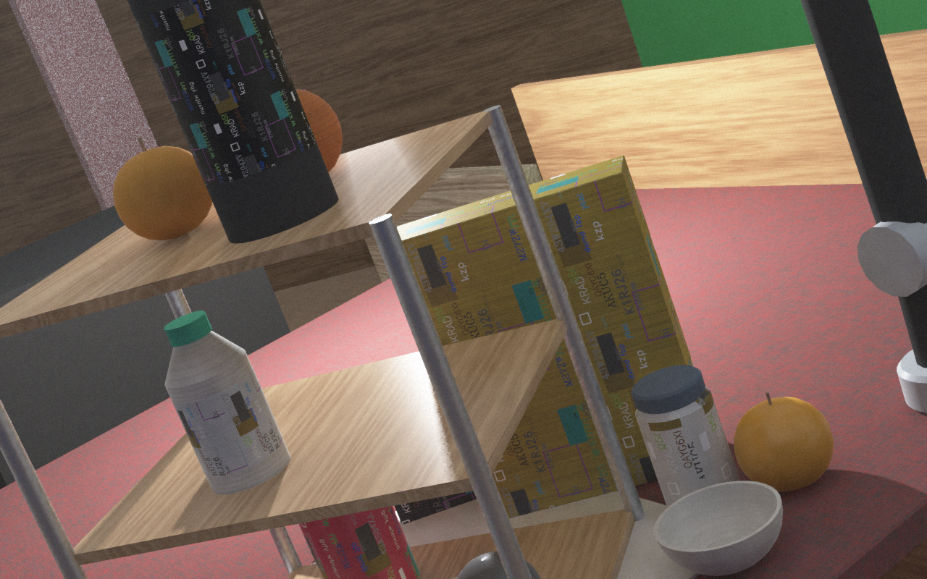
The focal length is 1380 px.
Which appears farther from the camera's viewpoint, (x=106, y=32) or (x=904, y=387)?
(x=106, y=32)

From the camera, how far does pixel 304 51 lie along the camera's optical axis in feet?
15.083

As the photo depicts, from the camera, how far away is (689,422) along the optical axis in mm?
1041

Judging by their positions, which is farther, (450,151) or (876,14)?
(876,14)

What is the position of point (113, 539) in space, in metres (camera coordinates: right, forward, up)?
(-0.243, 0.954, -0.174)

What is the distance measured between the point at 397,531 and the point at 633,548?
187 millimetres

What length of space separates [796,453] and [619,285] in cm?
19.1

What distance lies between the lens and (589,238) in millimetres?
1091

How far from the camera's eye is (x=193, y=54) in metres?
0.825

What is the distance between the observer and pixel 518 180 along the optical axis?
3.351 feet

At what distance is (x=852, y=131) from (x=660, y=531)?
13.29 inches

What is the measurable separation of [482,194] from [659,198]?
4.318 ft

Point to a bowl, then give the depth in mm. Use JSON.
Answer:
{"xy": [720, 526], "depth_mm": 1027}

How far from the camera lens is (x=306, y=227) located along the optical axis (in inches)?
33.16

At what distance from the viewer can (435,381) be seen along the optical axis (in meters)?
0.814

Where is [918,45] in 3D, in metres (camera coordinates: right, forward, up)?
(0.515, 1.558, 0.277)

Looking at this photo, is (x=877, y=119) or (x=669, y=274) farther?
(x=669, y=274)

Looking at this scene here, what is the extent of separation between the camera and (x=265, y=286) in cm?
237.4
